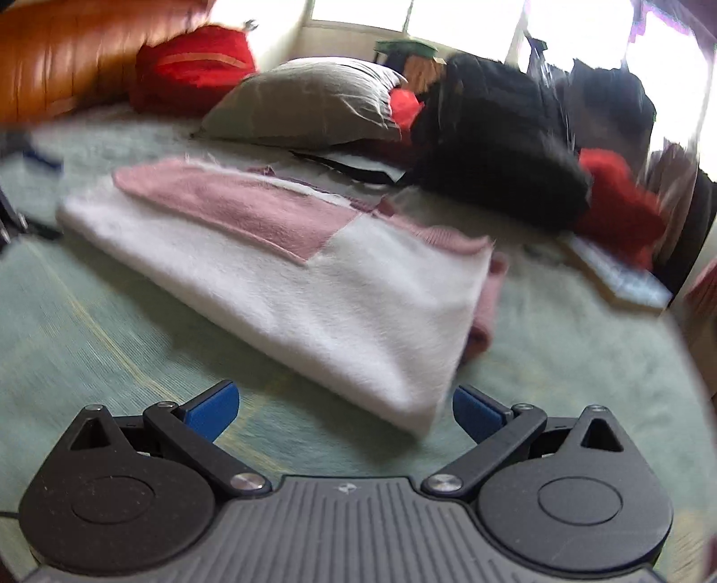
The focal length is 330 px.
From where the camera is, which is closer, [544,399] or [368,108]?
[544,399]

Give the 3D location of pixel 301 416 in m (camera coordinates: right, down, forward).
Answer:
(-0.024, 0.058, 0.172)

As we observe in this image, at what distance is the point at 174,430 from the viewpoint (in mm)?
73

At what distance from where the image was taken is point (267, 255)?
0.272m

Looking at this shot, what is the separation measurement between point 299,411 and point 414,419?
0.207 ft

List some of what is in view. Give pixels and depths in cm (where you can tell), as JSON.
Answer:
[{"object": "book", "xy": [623, 274], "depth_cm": 48.4}, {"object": "wooden headboard", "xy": [67, 50]}]

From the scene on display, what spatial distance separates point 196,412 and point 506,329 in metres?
0.267

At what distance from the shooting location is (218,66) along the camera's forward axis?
2.838ft

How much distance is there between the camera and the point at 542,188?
46.5 centimetres

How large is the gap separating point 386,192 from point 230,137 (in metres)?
0.376

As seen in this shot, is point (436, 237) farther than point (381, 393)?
Yes

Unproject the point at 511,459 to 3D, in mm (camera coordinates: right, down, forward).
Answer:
(40, 36, 67)

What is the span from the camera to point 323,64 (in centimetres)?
68.2

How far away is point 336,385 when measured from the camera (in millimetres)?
189

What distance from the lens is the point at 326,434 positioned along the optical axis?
0.166 m

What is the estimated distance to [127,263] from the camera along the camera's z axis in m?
0.236

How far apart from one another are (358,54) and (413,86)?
34.76 inches

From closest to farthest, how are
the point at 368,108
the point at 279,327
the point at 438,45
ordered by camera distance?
1. the point at 279,327
2. the point at 368,108
3. the point at 438,45
